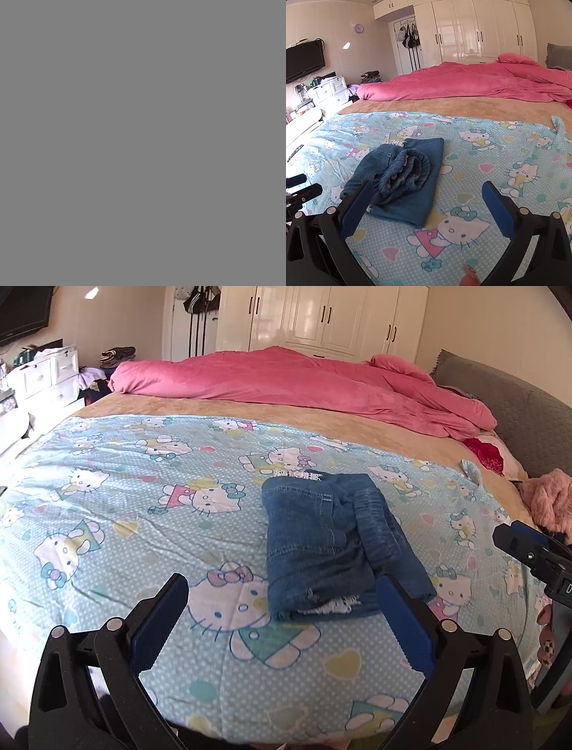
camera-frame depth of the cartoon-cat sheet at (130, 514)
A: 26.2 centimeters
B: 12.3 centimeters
A: 26.2 centimeters
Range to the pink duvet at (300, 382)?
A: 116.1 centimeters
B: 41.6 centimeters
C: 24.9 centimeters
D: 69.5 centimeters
D: 69.5 centimeters
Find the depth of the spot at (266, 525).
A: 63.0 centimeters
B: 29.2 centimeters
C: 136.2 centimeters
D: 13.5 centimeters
B: 29.2 centimeters
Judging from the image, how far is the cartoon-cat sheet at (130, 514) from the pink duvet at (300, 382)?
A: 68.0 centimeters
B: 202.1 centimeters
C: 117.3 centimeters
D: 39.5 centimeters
A: 68.0 centimeters
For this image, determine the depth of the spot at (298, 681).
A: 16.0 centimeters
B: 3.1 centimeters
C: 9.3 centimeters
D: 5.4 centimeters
A: 16.0 centimeters
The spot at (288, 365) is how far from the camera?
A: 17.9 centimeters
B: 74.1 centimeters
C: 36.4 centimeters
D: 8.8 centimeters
B: 74.1 centimeters
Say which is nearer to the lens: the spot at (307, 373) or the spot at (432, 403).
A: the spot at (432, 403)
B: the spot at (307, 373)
B: the spot at (307, 373)
